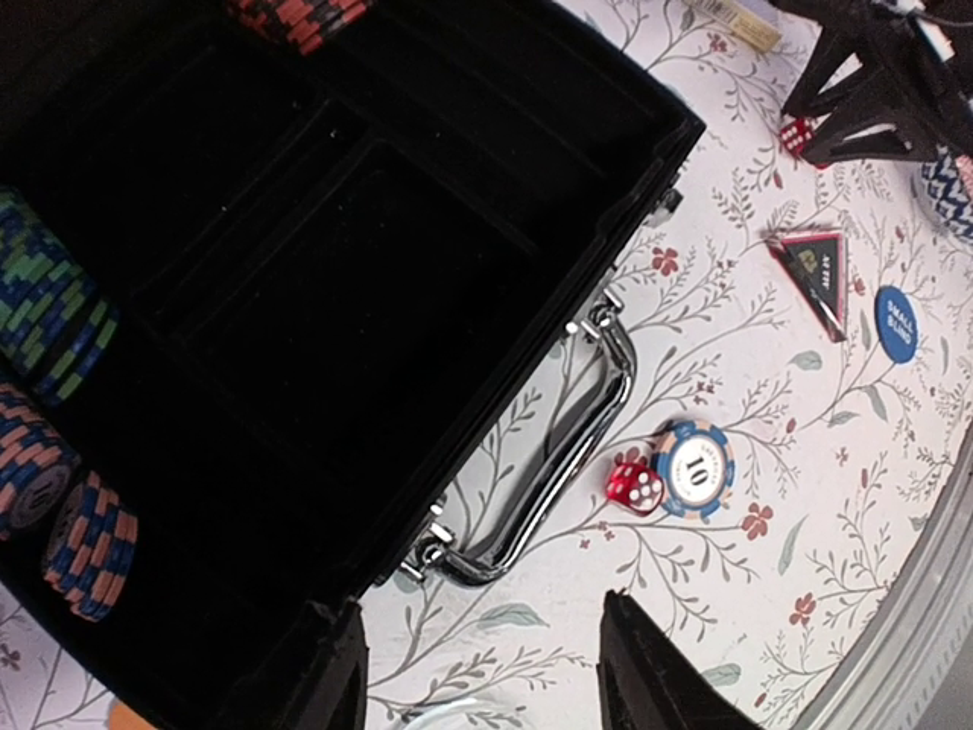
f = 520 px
1. What's the approach-axis offset to the red die at 636,487 from the fingertips?
Around 0.075 m
2. How far does the hand need to go straight ahead to be even with the case at 342,242?
Around 0.110 m
3. What advance is still needed to bring the fingertips level with the silver handle?
Around 0.068 m
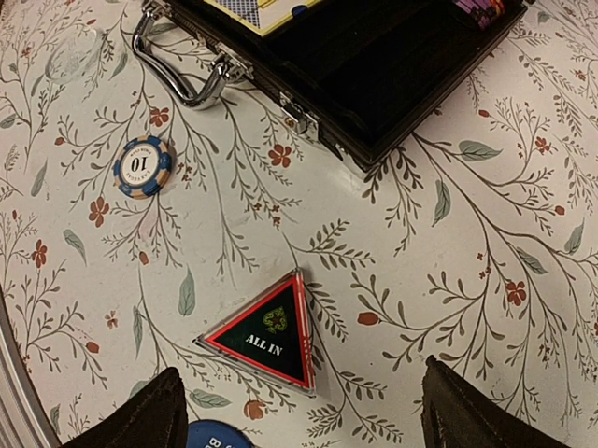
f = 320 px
4. What's the approach-axis offset to the blue disc at 206,433 from the fingertips?
Around 0.021 m
5. How far does the hand need to go straight ahead to be even with the case at 356,70?
Around 0.124 m
6. What advance is still needed to bring the fingertips level with the silver handle?
Around 0.123 m
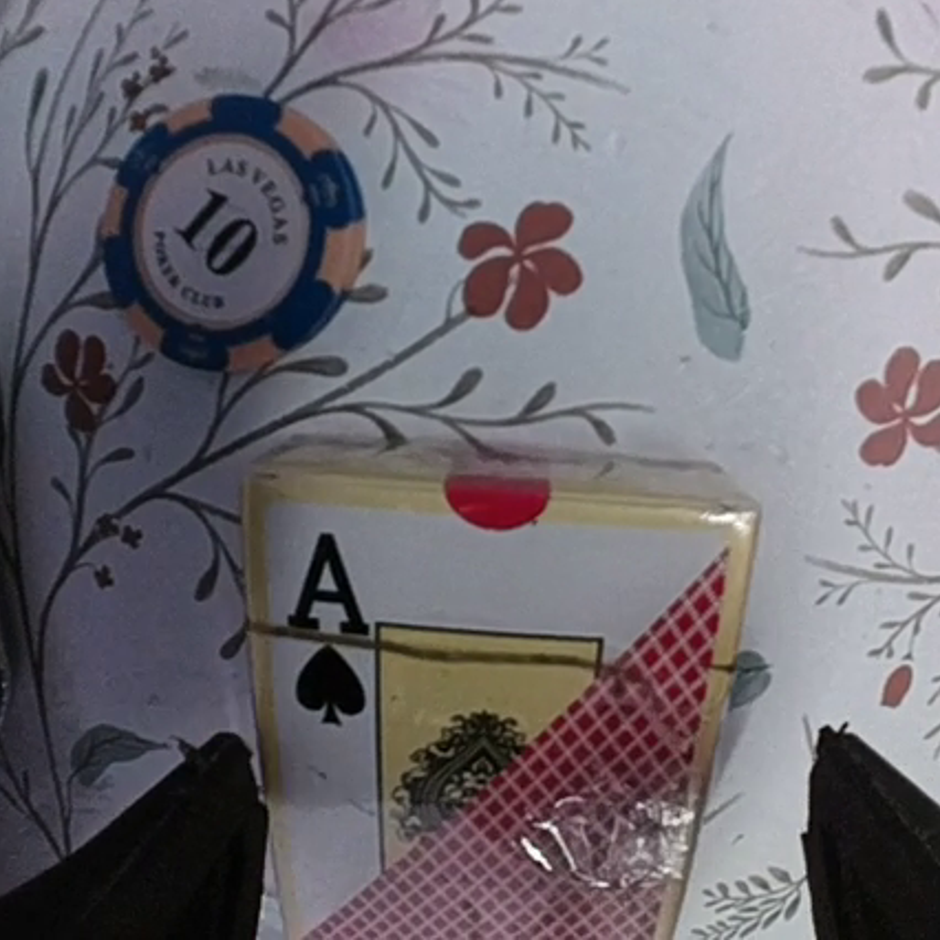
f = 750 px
7. What's the approach-axis offset to the red-backed card deck from the fingertips?
Around 0.006 m
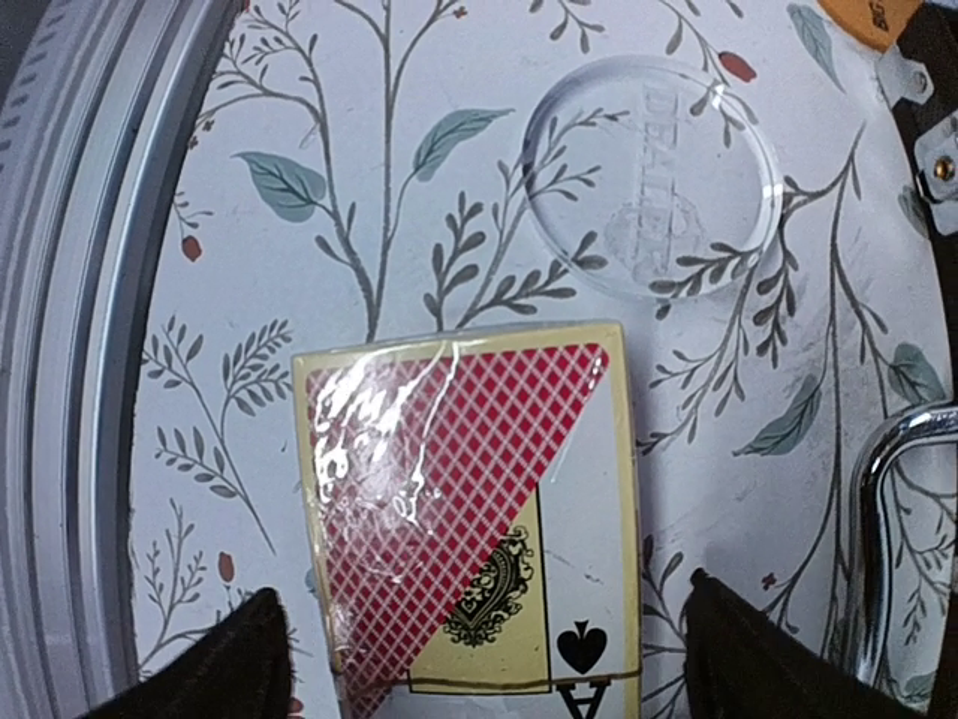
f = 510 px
8. What's the approach-axis offset to the red-backed card deck from the fingertips?
Around 0.009 m
